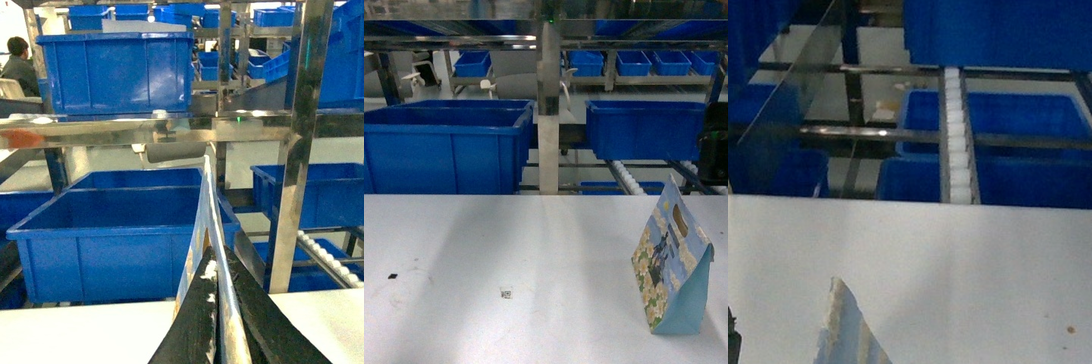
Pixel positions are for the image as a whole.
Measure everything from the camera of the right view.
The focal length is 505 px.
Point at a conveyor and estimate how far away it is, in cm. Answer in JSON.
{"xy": [955, 138], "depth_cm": 61.2}
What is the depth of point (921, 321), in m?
0.354
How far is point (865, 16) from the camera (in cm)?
102.2
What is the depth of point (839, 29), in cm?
94.0
